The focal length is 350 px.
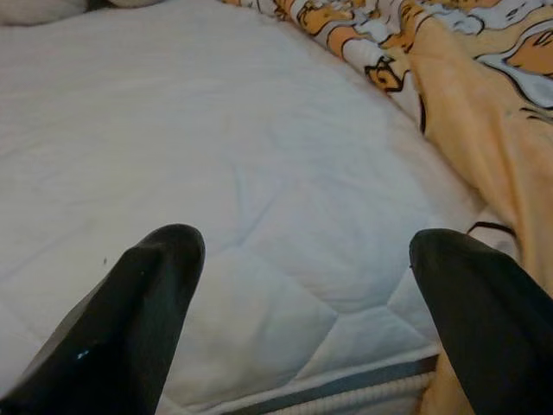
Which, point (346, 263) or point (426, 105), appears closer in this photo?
point (346, 263)

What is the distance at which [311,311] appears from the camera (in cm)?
26.3

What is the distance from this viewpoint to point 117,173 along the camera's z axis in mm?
369

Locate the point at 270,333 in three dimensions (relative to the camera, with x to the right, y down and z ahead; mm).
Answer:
(-8, 89, 256)

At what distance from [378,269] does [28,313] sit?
26.3 centimetres

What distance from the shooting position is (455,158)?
0.303 meters

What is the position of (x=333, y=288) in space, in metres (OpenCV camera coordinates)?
(0.039, 0.059, 0.268)

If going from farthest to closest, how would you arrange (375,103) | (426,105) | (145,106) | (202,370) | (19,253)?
(145,106), (375,103), (426,105), (19,253), (202,370)

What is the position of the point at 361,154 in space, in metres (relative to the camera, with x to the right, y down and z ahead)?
(0.081, -0.057, 0.356)

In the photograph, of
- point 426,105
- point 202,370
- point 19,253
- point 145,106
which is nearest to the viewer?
point 202,370

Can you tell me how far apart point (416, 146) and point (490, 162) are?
91 mm

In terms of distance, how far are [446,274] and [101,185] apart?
1.154 feet

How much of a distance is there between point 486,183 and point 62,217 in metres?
0.363

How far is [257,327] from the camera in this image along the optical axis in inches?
10.10

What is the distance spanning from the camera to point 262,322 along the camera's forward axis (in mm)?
258

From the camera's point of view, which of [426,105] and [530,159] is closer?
[530,159]

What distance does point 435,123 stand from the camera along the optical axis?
0.330m

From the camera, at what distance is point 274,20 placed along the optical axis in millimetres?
770

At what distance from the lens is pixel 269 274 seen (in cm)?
27.3

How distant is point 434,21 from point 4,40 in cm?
98.0

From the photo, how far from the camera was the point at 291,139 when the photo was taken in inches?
15.26

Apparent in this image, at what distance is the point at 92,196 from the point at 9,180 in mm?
115

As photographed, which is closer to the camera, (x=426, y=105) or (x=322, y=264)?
(x=322, y=264)
